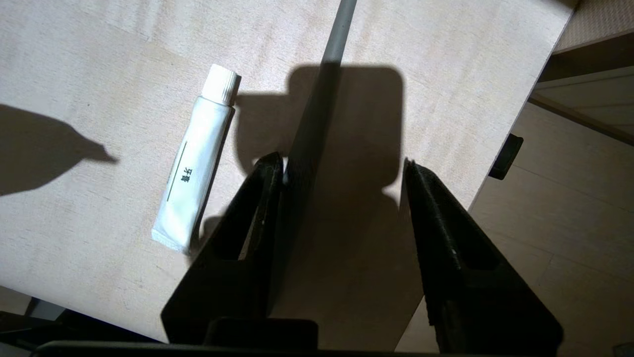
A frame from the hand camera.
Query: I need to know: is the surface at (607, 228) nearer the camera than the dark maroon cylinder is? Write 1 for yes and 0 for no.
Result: I don't see a dark maroon cylinder.
Query: Give a pixel on a small white tube, and its distance along the optical axis in millimetres.
Result: (195, 164), 116 millimeters
Query: please estimate depth for the surface at (124, 84)
(in millimetres)
Result: 119 millimeters
Query: Estimate the real-world distance between the surface at (143, 34) and the surface at (372, 115). (in millimetres)
Result: 90 millimeters
